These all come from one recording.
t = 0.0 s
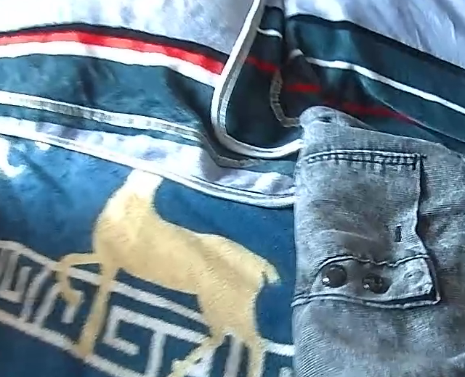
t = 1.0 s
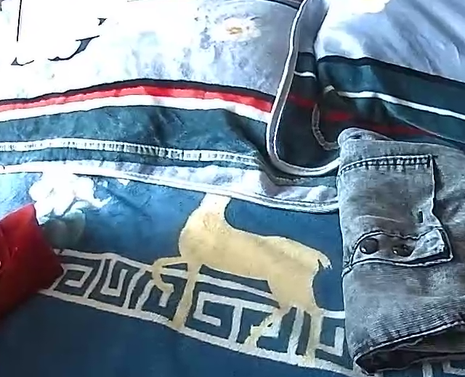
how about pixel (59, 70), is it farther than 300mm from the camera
yep
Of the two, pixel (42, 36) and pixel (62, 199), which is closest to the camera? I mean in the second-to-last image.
pixel (62, 199)
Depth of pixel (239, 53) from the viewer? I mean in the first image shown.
380mm
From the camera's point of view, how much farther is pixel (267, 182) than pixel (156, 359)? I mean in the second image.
137mm
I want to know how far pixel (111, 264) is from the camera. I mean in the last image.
401mm
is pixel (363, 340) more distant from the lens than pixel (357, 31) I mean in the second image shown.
nope
